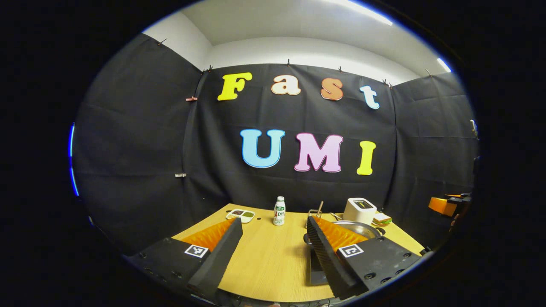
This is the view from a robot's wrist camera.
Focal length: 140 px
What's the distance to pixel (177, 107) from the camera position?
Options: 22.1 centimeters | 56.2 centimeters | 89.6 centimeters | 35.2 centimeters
89.6 centimeters
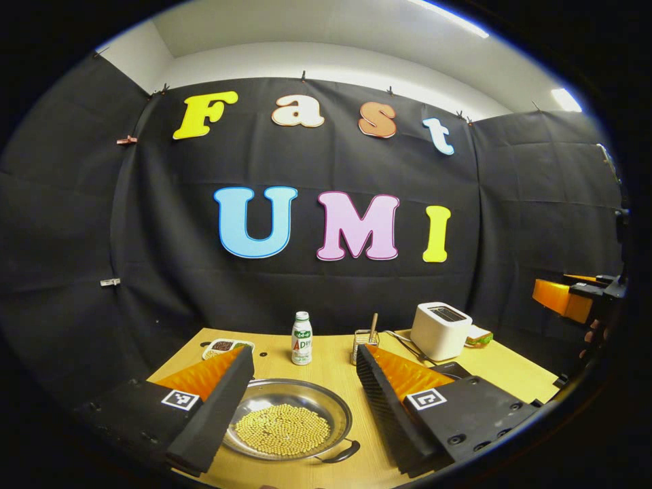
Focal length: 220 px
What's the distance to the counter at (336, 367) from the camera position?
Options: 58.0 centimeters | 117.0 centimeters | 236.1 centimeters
58.0 centimeters
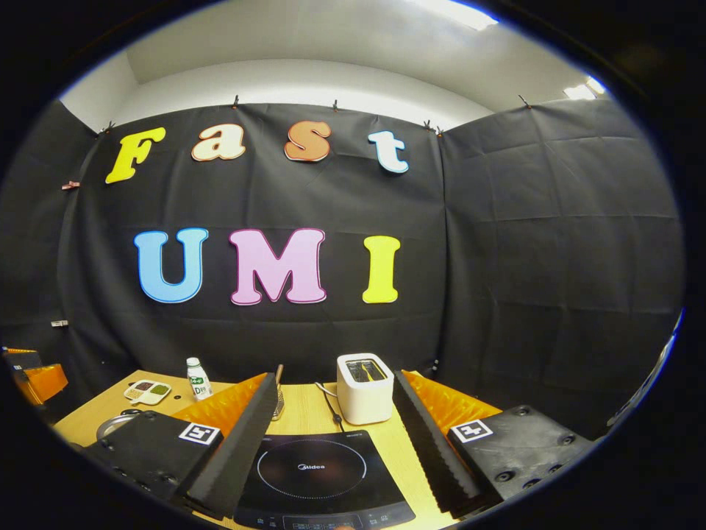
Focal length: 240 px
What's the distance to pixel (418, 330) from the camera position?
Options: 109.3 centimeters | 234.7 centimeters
109.3 centimeters
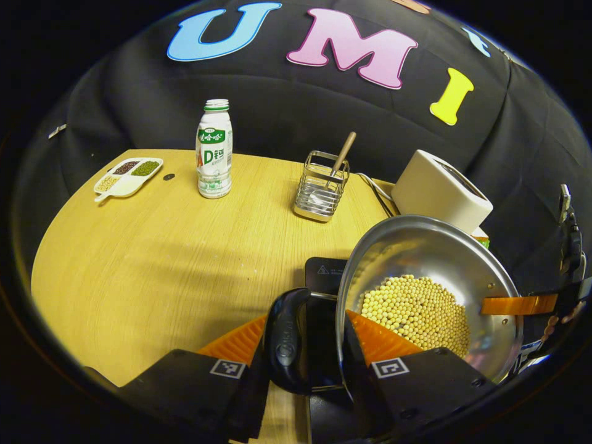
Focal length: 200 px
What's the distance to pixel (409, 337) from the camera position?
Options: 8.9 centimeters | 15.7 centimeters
15.7 centimeters
